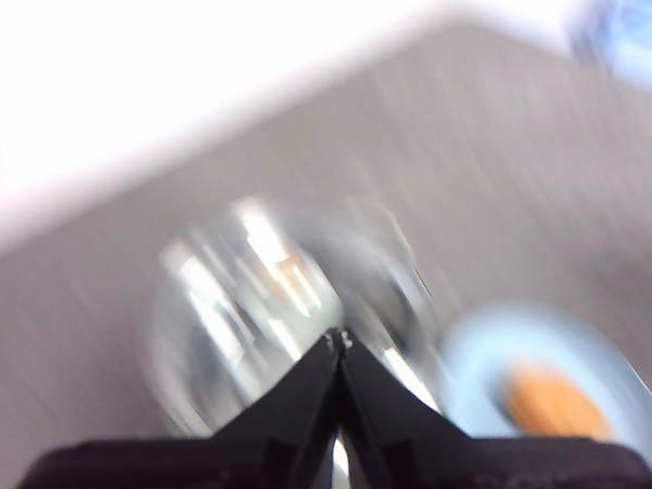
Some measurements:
(1) Along the viewing direction, how far away is the lid @ (256, 310)? Give it in inches. Round it. Leave out the unit.
Solution: 15
(2) Along the viewing direction, how far away is the potato @ (556, 404)? Give it in inches. Round it. Leave out the unit.
Solution: 18
(3) Along the viewing direction, how far away is point (223, 383)? Give it in inches. Round it. Leave out the unit.
Solution: 18
(4) Along the viewing direction, how far away is point (481, 76)? Give it in inches. Round it. Leave out the unit.
Solution: 37
(5) Along the viewing direction, how far away is the plate @ (481, 363)? Give it in inches. Round it. Leave out the unit.
Solution: 21
(6) Along the viewing direction, how far away is point (545, 335)? Give it in inches. Round it. Leave out the unit.
Solution: 21
(7) What's the distance to point (623, 422) from the camera position? Give it in inches. Round it. Leave out the unit.
Solution: 18
